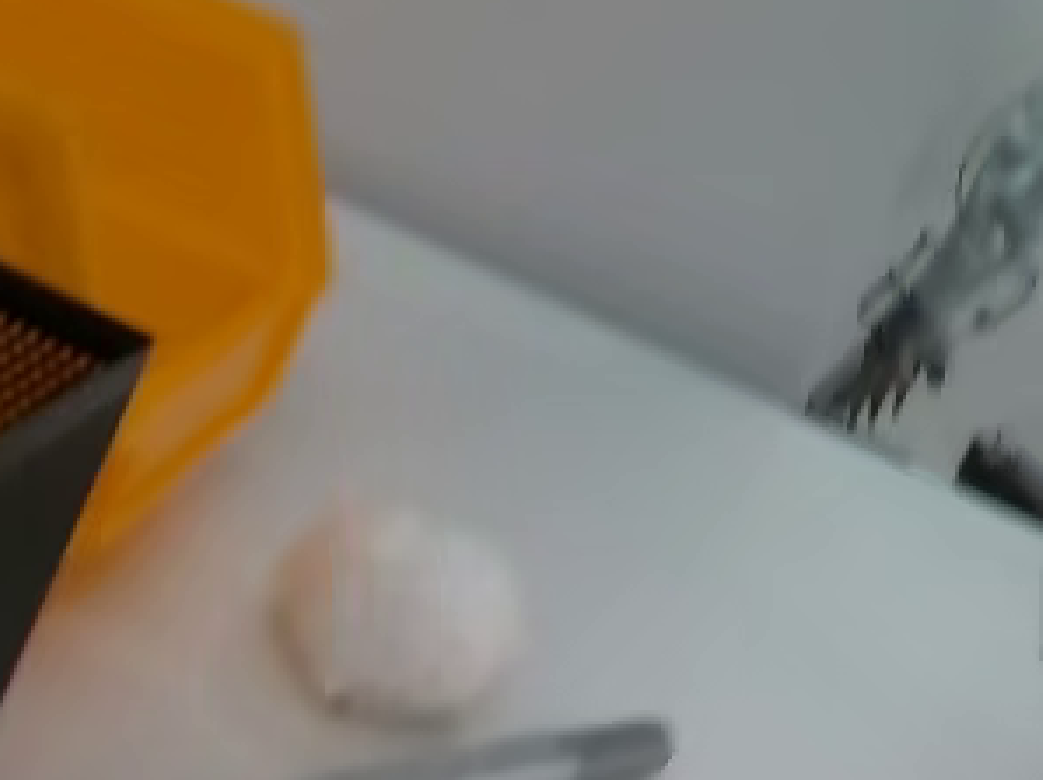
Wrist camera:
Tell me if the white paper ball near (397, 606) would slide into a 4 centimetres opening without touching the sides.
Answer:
No.
